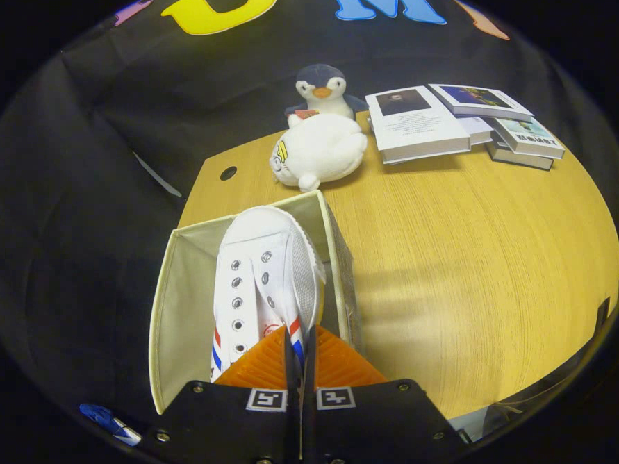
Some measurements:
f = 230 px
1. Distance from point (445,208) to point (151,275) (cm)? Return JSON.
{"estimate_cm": 94.2}
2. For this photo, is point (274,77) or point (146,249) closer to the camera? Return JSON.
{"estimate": "point (274,77)"}
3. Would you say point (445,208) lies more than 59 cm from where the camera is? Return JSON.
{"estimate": false}
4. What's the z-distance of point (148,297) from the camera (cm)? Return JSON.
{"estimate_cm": 66.7}
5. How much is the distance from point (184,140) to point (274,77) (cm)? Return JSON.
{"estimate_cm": 41.7}
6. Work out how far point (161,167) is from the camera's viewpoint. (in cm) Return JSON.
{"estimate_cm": 77.5}
